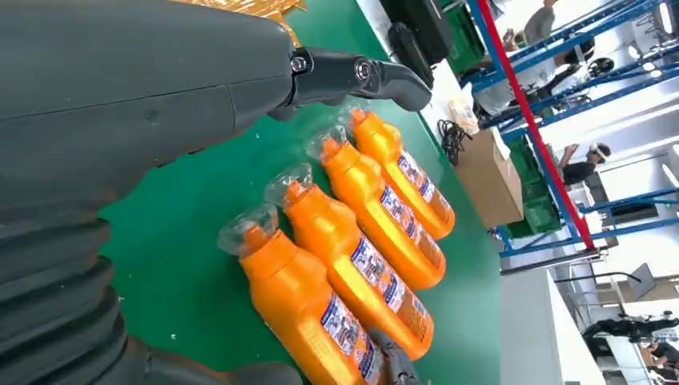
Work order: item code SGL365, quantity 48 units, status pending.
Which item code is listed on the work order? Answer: The item code on the work order is SGL365.
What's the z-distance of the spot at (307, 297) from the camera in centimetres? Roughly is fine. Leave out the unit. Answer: 31
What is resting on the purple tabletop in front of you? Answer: The tabletop is green; orange bottles are on it.
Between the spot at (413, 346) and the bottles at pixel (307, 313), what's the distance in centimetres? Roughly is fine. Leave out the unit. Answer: 17
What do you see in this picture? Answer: A dark robotic hand reaches around four orange bottles lying in a row on a green surface, with shelving and people in the background.
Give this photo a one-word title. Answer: Bottles
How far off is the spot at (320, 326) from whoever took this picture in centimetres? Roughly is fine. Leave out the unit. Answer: 32
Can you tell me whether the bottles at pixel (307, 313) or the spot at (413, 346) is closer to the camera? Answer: bottles at pixel (307, 313)
